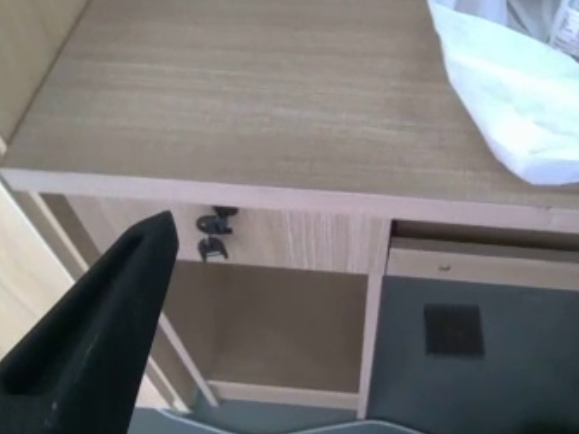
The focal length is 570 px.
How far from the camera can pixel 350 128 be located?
1.568 ft

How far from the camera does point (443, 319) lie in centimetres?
114.2

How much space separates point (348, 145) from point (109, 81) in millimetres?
224

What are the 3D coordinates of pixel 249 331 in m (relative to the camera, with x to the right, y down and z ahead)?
(-0.070, 0.208, 1.020)

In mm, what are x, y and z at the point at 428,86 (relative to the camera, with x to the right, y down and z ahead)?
(125, -115, 505)

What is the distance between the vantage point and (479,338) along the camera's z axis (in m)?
1.116

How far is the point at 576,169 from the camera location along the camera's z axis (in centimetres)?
41.6

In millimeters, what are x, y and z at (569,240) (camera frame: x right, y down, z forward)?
(266, 22, 514)

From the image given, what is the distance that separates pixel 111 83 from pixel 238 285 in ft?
1.961

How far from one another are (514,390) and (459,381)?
108 mm

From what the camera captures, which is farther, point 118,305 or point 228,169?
point 228,169

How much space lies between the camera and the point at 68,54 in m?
0.551

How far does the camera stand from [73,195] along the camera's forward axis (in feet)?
1.697

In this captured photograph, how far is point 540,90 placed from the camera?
399 millimetres

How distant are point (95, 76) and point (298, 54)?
0.184 meters

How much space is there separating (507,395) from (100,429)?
1.099m

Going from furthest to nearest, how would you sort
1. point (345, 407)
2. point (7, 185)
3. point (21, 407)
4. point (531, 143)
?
point (345, 407), point (7, 185), point (531, 143), point (21, 407)

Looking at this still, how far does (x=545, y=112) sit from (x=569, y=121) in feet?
0.063

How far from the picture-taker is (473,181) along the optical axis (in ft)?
1.440

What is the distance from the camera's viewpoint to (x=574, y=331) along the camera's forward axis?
3.643 ft

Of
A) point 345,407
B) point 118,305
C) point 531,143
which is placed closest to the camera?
point 118,305

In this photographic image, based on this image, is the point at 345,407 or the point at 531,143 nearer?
the point at 531,143

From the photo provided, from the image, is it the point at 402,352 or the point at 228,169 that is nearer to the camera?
the point at 228,169
